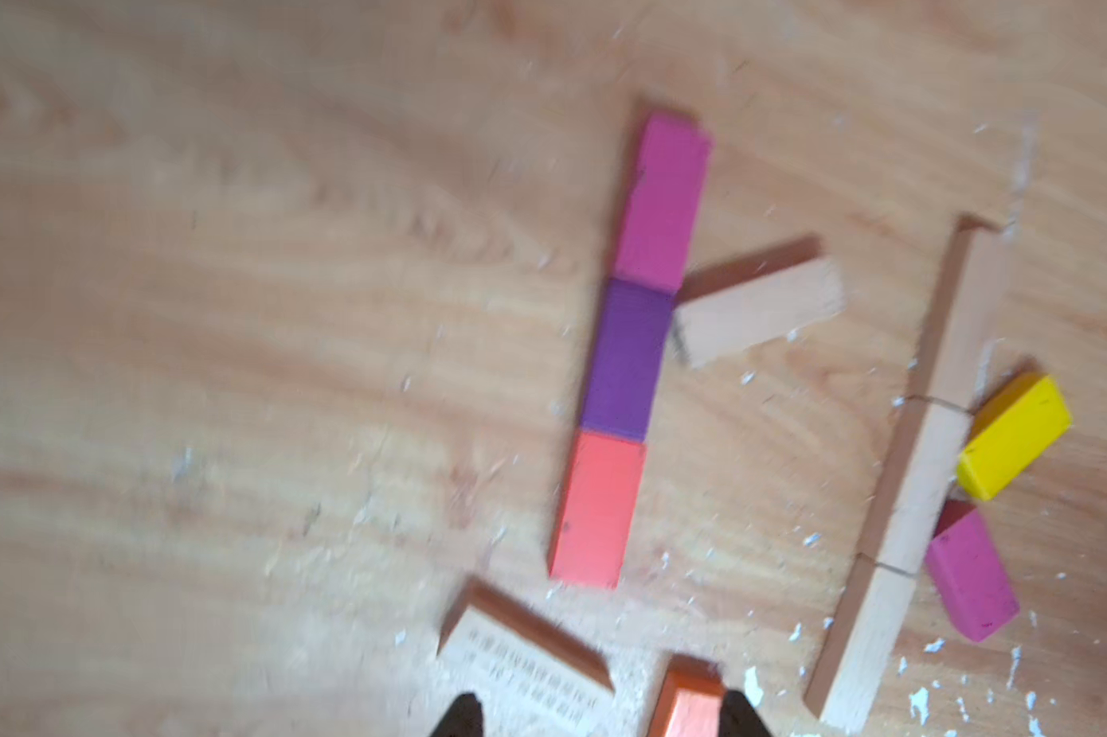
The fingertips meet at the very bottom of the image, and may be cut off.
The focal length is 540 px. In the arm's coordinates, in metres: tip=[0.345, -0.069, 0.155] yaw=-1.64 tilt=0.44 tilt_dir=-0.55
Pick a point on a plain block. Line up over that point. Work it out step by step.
Plain block: pixel (757, 310)
Spot straight below the gripper: (531, 513)
Offset right in the image: about 0.096 m
Offset up in the image: about 0.080 m
Image right, in the arm's axes = (cos(yaw), sin(yaw)) = (cos(-1.64), sin(-1.64)) = (-0.069, -0.998)
Image up, in the arm's axes = (-sin(yaw), cos(yaw)) = (0.998, -0.069)
Move = offset right * image right + offset up * image up = 0.096 * (-0.069, -0.998) + 0.080 * (0.998, -0.069) = (0.073, -0.101) m
Target = tip + move = (0.345, -0.069) + (0.073, -0.101) = (0.418, -0.170) m
Distance to move = sqrt(0.073^2 + (-0.101)^2) = 0.125 m
Already lined up (within 0.02 m)? 0.125 >= 0.02, so no
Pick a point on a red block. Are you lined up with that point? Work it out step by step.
Red block: pixel (600, 509)
Spot straight below the gripper: (531, 513)
Offset right in the image: about 0.027 m
Offset up in the image: about 0.003 m
Image right, in the arm's axes = (cos(yaw), sin(yaw)) = (cos(-1.64), sin(-1.64)) = (-0.069, -0.998)
Image up, in the arm's axes = (-sin(yaw), cos(yaw)) = (0.998, -0.069)
Move = offset right * image right + offset up * image up = 0.027 * (-0.069, -0.998) + 0.003 * (0.998, -0.069) = (0.001, -0.027) m
Target = tip + move = (0.345, -0.069) + (0.001, -0.027) = (0.346, -0.096) m
Distance to move = sqrt(0.001^2 + (-0.027)^2) = 0.027 m
Lined up (within 0.02 m)? 0.027 >= 0.02, so no
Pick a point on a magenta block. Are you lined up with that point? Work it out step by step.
Magenta block: pixel (969, 575)
Spot straight below the gripper: (531, 513)
Offset right in the image: about 0.208 m
Offset up in the image: about -0.037 m
Image right, in the arm's axes = (cos(yaw), sin(yaw)) = (cos(-1.64), sin(-1.64)) = (-0.069, -0.998)
Image up, in the arm's axes = (-sin(yaw), cos(yaw)) = (0.998, -0.069)
Move = offset right * image right + offset up * image up = 0.208 * (-0.069, -0.998) + (-0.037) * (0.998, -0.069) = (-0.051, -0.205) m
Target = tip + move = (0.345, -0.069) + (-0.051, -0.205) = (0.294, -0.274) m
Distance to move = sqrt((-0.051)^2 + (-0.205)^2) = 0.211 m
Lined up (within 0.02 m)? 0.211 >= 0.02, so no
